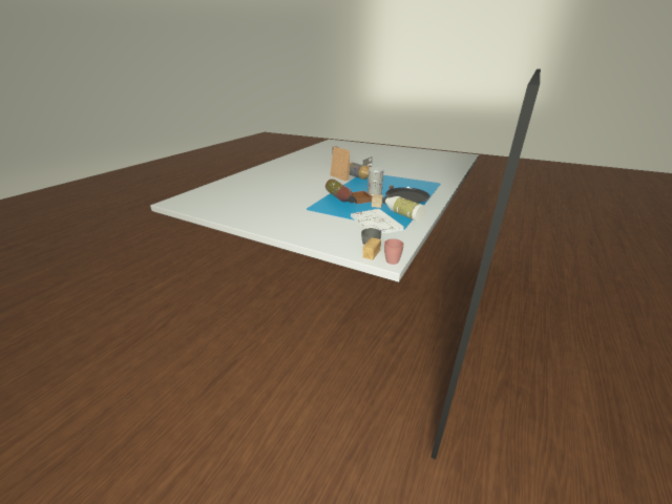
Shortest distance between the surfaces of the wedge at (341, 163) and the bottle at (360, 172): 28 mm
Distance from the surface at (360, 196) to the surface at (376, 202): 125 mm
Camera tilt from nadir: 60°
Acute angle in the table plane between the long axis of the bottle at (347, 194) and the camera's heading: 26°
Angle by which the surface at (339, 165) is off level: 80°
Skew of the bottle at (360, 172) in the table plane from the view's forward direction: 41°
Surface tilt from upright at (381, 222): 90°
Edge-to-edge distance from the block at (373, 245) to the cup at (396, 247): 27 mm
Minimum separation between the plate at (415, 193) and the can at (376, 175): 15 mm
